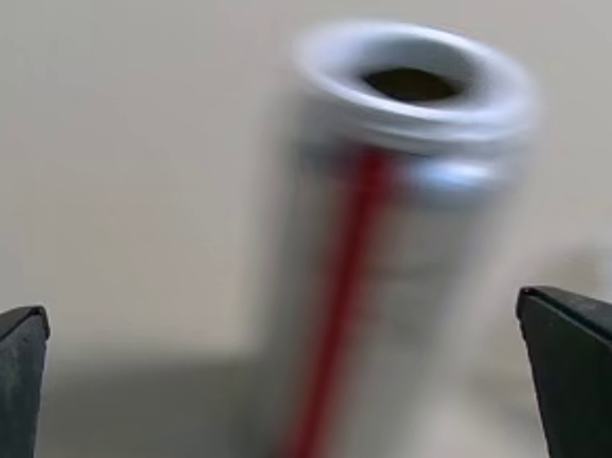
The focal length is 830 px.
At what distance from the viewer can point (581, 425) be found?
0.11 metres

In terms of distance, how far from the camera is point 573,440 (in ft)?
0.36

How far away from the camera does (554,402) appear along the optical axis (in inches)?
4.52

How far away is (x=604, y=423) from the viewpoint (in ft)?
0.33
